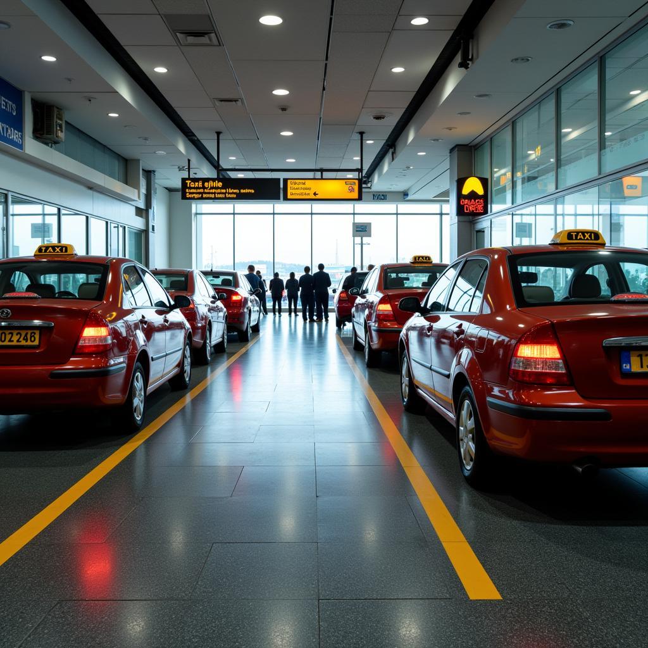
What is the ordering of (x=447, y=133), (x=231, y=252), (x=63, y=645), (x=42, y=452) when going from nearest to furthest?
(x=63, y=645) < (x=42, y=452) < (x=447, y=133) < (x=231, y=252)

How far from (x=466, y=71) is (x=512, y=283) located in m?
8.04

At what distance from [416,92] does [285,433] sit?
10334 millimetres

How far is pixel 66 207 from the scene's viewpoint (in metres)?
15.8

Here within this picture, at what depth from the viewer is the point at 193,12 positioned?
31.8 feet

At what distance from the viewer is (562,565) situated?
318 centimetres

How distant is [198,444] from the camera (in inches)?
220

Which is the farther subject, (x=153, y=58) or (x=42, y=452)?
(x=153, y=58)

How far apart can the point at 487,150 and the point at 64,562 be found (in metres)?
15.4

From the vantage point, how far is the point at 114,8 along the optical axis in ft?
31.4

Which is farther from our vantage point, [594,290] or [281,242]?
[281,242]

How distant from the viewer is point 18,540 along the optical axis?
347 cm

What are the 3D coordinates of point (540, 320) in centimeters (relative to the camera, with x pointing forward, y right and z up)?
(371, 119, 2)

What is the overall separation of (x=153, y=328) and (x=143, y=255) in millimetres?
16907

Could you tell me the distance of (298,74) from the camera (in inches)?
500

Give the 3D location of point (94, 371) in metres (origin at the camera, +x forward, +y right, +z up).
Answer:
(5.22, -1.78, -0.37)

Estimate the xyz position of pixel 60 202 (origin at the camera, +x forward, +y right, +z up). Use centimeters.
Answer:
(1540, -602, 277)

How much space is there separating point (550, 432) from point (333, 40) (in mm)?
8915

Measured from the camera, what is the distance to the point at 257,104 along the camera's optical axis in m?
15.2

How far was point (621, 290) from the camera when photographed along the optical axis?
4.83 meters

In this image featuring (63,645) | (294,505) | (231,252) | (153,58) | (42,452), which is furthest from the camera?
(231,252)

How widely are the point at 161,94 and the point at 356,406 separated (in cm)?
1047

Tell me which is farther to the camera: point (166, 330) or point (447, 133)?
point (447, 133)
